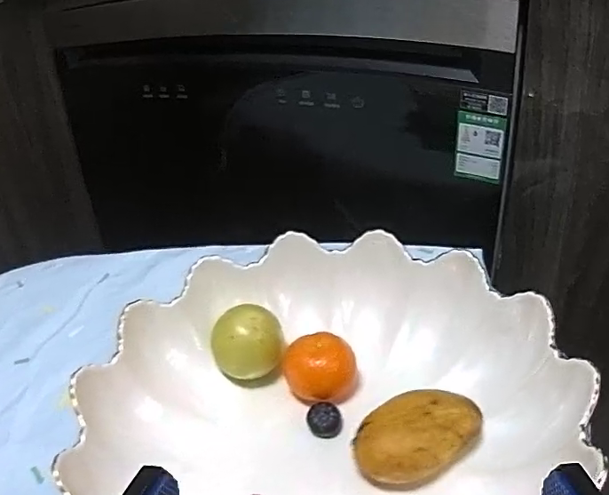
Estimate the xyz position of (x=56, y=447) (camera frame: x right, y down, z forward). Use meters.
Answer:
(-0.172, 0.129, 0.327)

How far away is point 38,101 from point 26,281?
1.140ft

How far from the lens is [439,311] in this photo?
0.352m

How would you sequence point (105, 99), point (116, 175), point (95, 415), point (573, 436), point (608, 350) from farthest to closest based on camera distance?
point (116, 175), point (105, 99), point (608, 350), point (95, 415), point (573, 436)

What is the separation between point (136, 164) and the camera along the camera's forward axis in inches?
27.79

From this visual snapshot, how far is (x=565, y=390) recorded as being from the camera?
0.857 feet

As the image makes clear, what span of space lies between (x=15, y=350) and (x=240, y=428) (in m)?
0.225

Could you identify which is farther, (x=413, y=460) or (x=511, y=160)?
(x=511, y=160)

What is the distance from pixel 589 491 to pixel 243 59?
1.742 feet

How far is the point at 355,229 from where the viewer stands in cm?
59.6

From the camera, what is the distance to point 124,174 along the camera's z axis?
2.394 ft

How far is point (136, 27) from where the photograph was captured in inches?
22.93

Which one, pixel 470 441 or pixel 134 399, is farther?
pixel 134 399

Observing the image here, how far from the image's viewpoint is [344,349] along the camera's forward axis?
1.079ft

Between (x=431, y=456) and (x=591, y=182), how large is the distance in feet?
1.014

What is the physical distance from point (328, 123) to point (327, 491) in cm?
36.6

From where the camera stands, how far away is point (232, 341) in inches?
13.29

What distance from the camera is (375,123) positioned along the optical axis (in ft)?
1.693

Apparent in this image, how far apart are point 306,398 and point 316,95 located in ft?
1.037

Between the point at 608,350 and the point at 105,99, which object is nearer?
the point at 608,350

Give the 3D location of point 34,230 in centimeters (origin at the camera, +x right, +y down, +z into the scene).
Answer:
(-41.0, -3.6, 75.9)

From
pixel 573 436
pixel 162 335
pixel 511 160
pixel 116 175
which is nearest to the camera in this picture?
pixel 573 436

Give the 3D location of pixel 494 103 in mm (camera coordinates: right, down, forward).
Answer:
(161, -129, 446)
